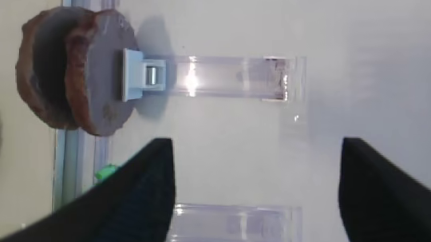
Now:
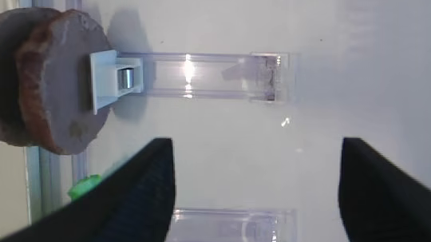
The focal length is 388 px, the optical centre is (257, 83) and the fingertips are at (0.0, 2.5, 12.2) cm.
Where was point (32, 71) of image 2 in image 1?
[80, 51]
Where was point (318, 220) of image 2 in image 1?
[322, 218]
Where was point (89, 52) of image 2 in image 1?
[123, 48]
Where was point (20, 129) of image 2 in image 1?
[59, 110]
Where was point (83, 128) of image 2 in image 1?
[113, 114]
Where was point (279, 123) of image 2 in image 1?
[287, 122]
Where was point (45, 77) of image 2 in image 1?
[89, 58]
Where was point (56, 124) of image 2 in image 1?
[93, 102]
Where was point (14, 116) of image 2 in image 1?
[56, 97]
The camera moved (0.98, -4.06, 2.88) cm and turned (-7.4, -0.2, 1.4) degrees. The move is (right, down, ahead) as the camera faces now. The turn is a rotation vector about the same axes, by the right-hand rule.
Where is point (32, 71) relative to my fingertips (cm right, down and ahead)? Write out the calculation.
Match in image 1: (80, 51)
Lens distortion: small
Corrected for the turn = (80, 51) rotated by (7.4, 0.2, -1.4) degrees = (77, 4)
Disparity in y = 4 - 71 = -67 px
Pixels from centre = 4 - 83 = -79 px
Depth = (focal length * move down - pixels from centre * move ahead) / disparity = (388 * (-4.06) - (-79) * 2.88) / (-67) = (-1575.28 - (-227.52)) / (-67) = -1347.76 / (-67) = 20.1 cm
Right of the camera: about -11.5 cm
Down from the camera: about -0.6 cm
Offset = (right, down, depth) - fingertips = (-11.5, -0.6, 20.1) - (0.0, 2.5, 12.2) = (-11.5, -3.1, 7.9) cm
If I closed now, would that point be between the fingertips? no
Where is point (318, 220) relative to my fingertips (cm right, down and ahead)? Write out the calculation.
Match in image 1: (322, 218)
Lens distortion: small
Corrected for the turn = (322, 218) rotated by (7.4, 0.2, -1.4) degrees = (324, 162)
Disparity in y = 162 - 220 = -58 px
Pixels from centre = 162 - 83 = 79 px
Depth = (focal length * move down - pixels from centre * move ahead) / disparity = (388 * (-4.06) - 79 * 2.88) / (-58) = (-1575.28 - 227.52) / (-58) = -1802.8 / (-58) = 31.1 cm
Right of the camera: about 4.8 cm
Down from the camera: about 10.9 cm
Offset = (right, down, depth) - fingertips = (4.8, 10.9, 31.1) - (0.0, 2.5, 12.2) = (4.8, 8.4, 18.9) cm
If I closed now, would that point be between the fingertips? no
